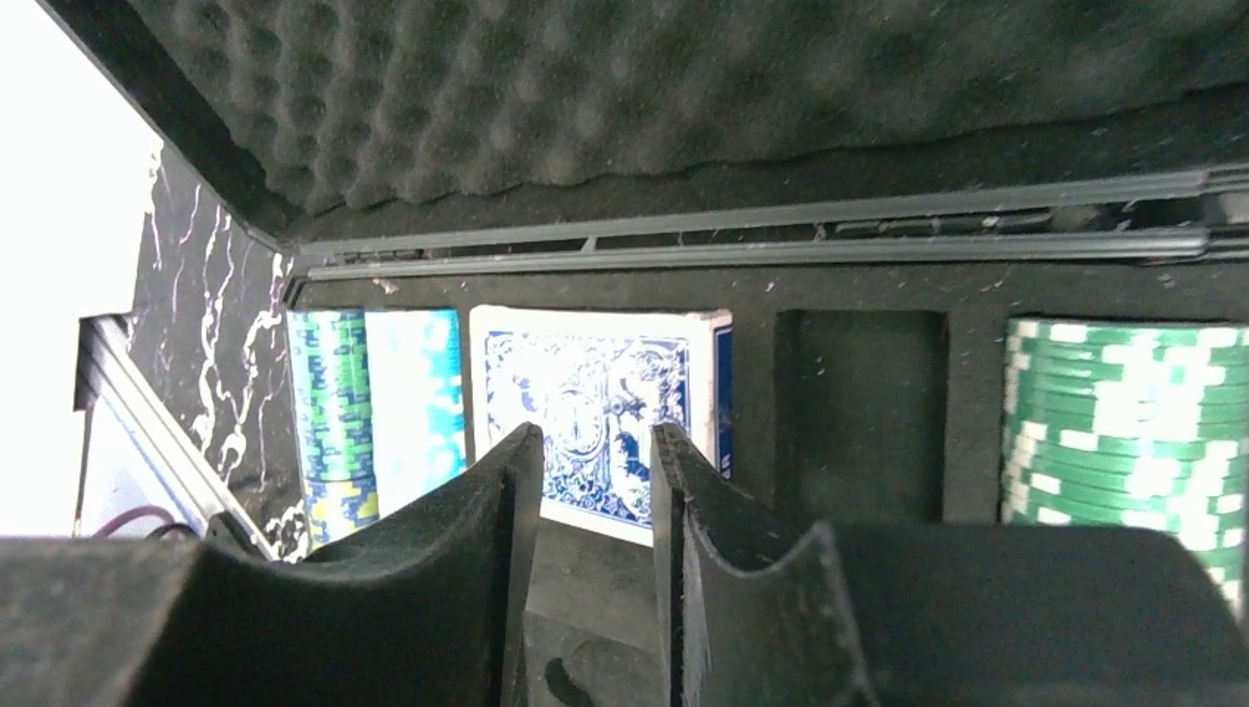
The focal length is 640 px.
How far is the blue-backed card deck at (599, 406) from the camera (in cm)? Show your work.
Actual span ≈ 6.6 cm
Opposite edges: (597, 531), (601, 313)
Span in pixels = sqrt((601 - 597)^2 + (531 - 313)^2) = 218 px
Distance from the camera = focal length * actual span / span in pixels = 640 * 6.6 / 218 = 19.4 cm
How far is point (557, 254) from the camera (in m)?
0.196
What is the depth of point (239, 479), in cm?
43.0
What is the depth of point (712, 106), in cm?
16.0
